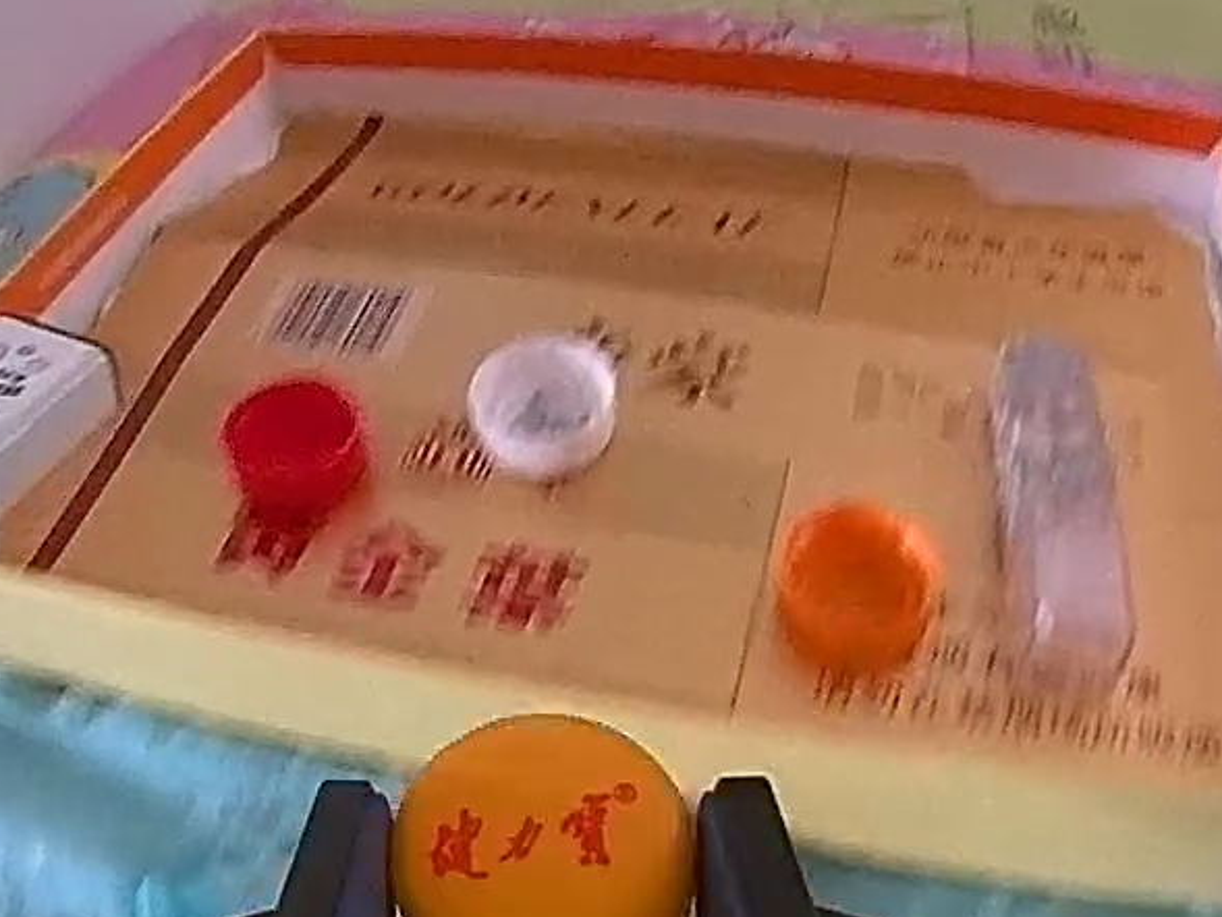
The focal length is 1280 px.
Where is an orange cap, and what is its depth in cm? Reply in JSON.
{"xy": [855, 579], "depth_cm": 23.7}
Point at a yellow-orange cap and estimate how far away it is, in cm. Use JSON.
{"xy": [542, 859], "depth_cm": 11.8}
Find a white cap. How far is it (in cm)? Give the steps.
Pixel: (542, 405)
Edges: (463, 407), (617, 407)
Apparent size = 617 - 463 = 154 px
Real size ~ 3.3 cm
Depth = focal length * real size / apparent size = 1280 * 3.3 / 154 = 27.4 cm
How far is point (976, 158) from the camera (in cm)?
34.7
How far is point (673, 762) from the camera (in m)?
0.195
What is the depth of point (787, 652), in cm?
23.5
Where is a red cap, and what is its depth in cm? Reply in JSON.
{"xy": [295, 445], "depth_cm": 27.6}
